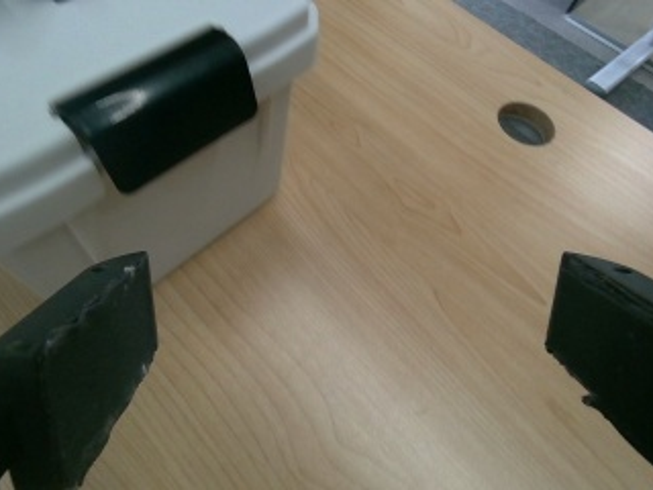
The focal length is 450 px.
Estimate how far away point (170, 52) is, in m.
0.167
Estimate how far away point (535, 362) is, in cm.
27.0
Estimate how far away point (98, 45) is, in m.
0.168
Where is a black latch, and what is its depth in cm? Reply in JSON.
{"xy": [156, 109], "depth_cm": 15.8}
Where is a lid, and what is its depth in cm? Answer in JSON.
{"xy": [3, 131], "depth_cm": 14.5}
